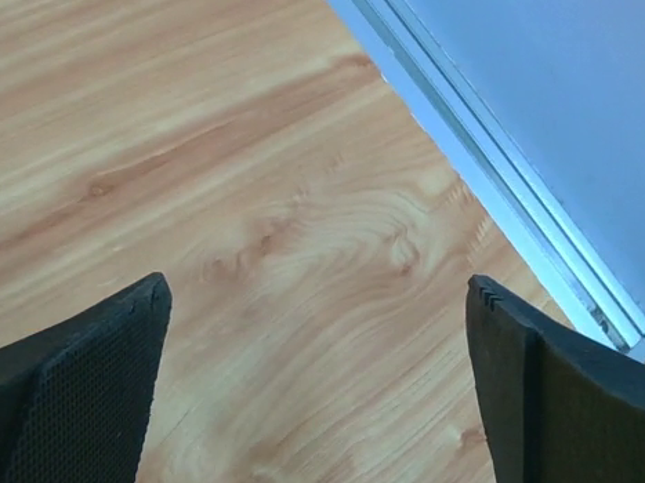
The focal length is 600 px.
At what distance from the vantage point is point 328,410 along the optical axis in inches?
9.38

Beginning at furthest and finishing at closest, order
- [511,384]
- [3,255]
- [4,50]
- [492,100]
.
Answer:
[492,100] > [4,50] > [3,255] > [511,384]

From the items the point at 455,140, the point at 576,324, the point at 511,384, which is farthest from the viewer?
the point at 455,140

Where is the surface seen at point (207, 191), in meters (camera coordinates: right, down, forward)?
(-0.048, -0.022, 0.252)

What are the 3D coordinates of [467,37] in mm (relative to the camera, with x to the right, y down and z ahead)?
(88, -124, 353)

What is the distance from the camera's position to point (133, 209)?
241 millimetres

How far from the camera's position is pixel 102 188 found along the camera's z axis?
0.790 feet

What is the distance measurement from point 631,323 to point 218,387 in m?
0.239

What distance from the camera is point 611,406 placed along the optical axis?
0.072m

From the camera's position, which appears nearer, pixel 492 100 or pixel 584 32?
pixel 584 32

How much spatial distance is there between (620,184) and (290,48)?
0.196 m

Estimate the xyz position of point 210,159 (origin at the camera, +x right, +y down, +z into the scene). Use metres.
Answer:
(-0.048, -0.036, 0.257)

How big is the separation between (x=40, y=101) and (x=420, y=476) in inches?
8.54

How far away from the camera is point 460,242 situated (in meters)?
0.278

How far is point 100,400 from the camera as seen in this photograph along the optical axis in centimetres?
10.8

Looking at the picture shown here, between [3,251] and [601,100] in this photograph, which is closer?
[3,251]

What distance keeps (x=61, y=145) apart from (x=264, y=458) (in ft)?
0.483

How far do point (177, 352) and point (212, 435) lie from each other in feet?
0.109

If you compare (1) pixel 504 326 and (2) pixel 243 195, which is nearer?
(1) pixel 504 326

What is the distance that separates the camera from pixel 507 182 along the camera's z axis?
0.326 meters

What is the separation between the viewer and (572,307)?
295 millimetres

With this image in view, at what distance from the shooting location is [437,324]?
0.262 meters

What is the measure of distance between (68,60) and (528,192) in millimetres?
248
